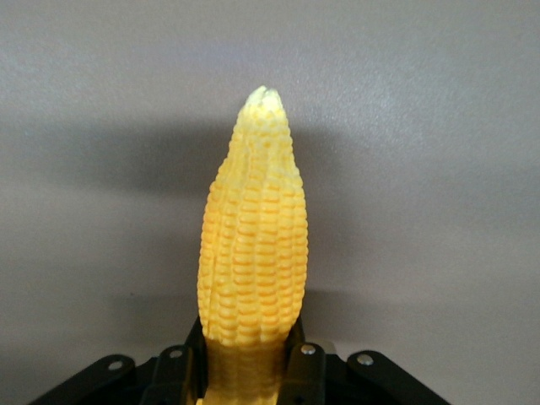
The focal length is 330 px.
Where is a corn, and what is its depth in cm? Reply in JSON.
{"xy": [254, 238], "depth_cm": 11.7}
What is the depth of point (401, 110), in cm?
13.4
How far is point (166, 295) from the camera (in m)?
0.158
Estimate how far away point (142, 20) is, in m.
0.132
